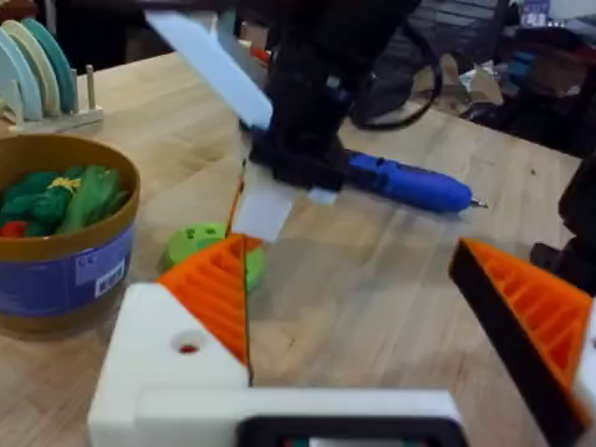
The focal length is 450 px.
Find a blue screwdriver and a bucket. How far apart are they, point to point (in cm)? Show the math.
Blue screwdriver: pixel (411, 185), depth: about 55.5 cm
Bucket: pixel (39, 281), depth: about 28.6 cm
Offset across the image: about 34.5 cm
Depth offset = 55.5 - 28.6 = 26.9 cm
Distance = sqrt(offset across the image^2 + depth offset^2) = sqrt(34.5^2 + 26.9^2) = 43.7 cm
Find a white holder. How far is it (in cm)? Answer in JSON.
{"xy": [88, 116], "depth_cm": 60.1}
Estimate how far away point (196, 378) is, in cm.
10.2
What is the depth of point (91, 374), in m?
0.31
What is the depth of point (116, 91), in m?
0.71
